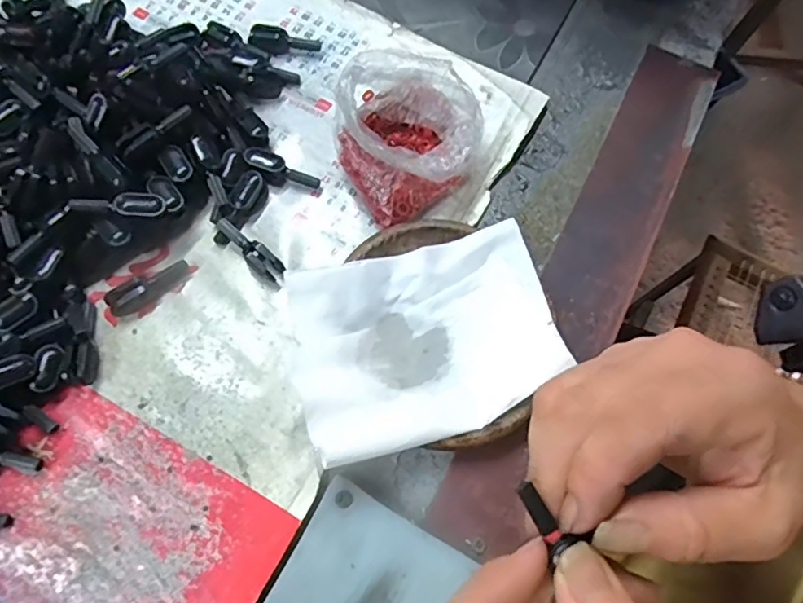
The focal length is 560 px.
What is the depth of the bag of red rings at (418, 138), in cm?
31.0
